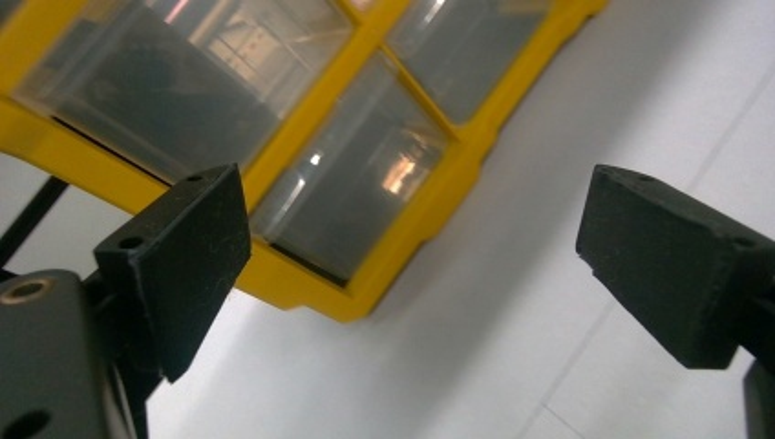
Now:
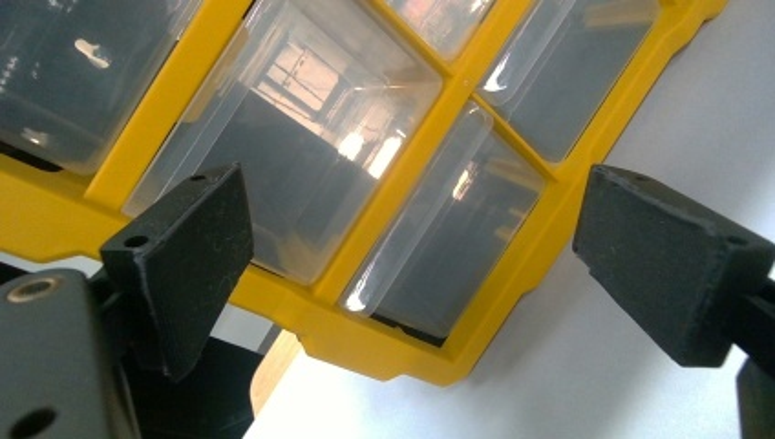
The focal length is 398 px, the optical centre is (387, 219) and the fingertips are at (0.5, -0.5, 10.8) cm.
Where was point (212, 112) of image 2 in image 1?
[115, 13]
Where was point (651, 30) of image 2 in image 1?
[546, 18]
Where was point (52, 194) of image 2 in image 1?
out of view
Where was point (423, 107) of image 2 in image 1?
[332, 51]
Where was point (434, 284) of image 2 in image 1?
[338, 226]
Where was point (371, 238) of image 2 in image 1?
[275, 170]
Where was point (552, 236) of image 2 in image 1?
[450, 191]
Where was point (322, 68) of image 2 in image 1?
out of view
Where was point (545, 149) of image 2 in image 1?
[449, 111]
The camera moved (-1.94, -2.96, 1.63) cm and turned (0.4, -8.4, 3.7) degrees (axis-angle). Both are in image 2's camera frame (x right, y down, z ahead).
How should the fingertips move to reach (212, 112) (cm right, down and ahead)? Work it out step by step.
Same point in image 1: (115, 13)
Lens distortion: small
With the camera's turn undone = (115, 13) rotated by (-0.4, 8.4, -3.7) degrees = (183, 48)
Disparity in y = 48 - 112 = -64 px
Pixels from centre = 48 - 219 = -171 px
Depth = (focal length * move down - pixels from centre * move ahead) / disparity = (398 * (-2.96) - (-171) * 1.63) / (-64) = (-1178.08 - (-278.73)) / (-64) = -899.35 / (-64) = 14.1 cm
Right of the camera = (x - centre x) * depth / focal length = (212 - 387) * 14.1 / 398 = -6.2 cm
Down from the camera = (y - centre y) * depth / focal length = (112 - 219) * 14.1 / 398 = -3.8 cm
From the fingertips = (right, down, depth) - fingertips = (-6.2, -3.8, 14.1) - (0.5, -0.5, 10.8) = (-6.7, -3.3, 3.3) cm
Between the fingers? no
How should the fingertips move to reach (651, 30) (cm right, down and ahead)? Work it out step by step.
Same point in image 1: (546, 18)
Lens distortion: small
With the camera's turn undone = (546, 18) rotated by (-0.4, 8.4, -3.7) degrees = (603, -5)
Disparity in x = 603 - 651 = -48 px
Pixels from centre = 603 - 387 = 216 px
Depth = (focal length * move right - pixels from centre * move ahead) / disparity = (398 * (-1.94) - 216 * 1.63) / (-48) = (-772.12 - 352.08) / (-48) = -1124.2 / (-48) = 23.4 cm
Right of the camera ~ 15.8 cm
Down from the camera ~ -11.2 cm
From the fingertips = (right, down, depth) - fingertips = (15.8, -11.2, 23.4) - (0.5, -0.5, 10.8) = (15.3, -10.7, 12.6) cm
Between the fingers? no
